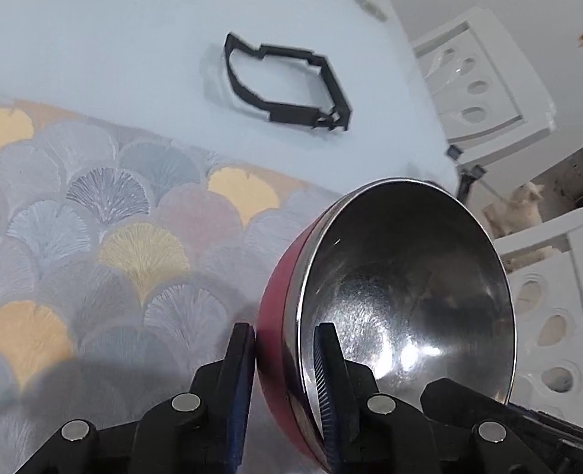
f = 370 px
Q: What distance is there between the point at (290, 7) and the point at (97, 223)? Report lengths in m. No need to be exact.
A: 0.43 m
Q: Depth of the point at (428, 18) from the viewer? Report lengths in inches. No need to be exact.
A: 31 in
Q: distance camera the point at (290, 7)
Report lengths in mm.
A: 461 mm
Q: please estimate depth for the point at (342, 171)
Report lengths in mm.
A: 352 mm
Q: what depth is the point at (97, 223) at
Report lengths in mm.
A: 206 mm
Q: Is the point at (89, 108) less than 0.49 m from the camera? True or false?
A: true
